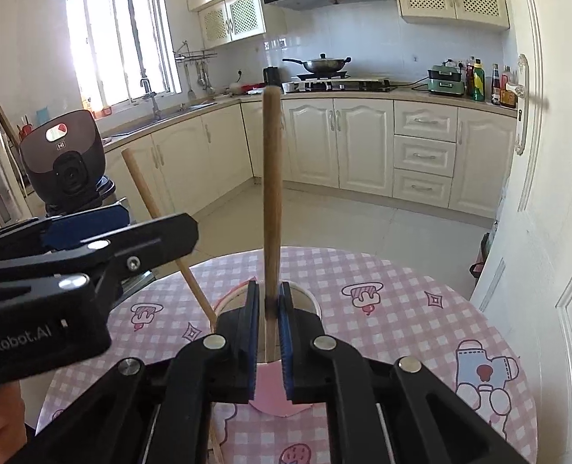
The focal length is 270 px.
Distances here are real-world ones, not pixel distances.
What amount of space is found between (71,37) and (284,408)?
2.445m

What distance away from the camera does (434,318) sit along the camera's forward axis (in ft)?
0.919

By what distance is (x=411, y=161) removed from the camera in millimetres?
1559

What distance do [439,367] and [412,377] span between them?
0.229 m

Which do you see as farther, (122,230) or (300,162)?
(300,162)

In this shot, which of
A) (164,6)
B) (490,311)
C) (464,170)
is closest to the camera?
(490,311)

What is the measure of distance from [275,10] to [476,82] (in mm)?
1665

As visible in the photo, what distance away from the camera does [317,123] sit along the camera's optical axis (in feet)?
5.806

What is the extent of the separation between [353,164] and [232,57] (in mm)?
1706

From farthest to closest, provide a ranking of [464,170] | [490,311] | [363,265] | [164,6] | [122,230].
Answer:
[164,6] > [464,170] > [490,311] > [363,265] > [122,230]

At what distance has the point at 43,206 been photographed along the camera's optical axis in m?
0.970

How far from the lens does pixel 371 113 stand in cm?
152.8

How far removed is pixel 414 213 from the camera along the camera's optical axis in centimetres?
170.3

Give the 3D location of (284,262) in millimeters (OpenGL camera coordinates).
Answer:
(-2, -44, -401)

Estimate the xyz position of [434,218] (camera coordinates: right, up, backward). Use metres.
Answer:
(0.977, 0.081, -1.619)

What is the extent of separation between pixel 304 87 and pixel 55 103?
5.956 feet

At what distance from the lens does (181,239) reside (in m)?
0.109

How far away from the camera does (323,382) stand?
6.8cm

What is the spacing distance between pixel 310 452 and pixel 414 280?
0.814ft

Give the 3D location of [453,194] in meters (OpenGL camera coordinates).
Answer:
(1.063, 0.226, -1.500)

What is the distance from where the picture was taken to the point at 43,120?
1.115 m

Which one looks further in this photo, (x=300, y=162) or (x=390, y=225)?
(x=300, y=162)

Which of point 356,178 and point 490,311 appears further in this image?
point 356,178
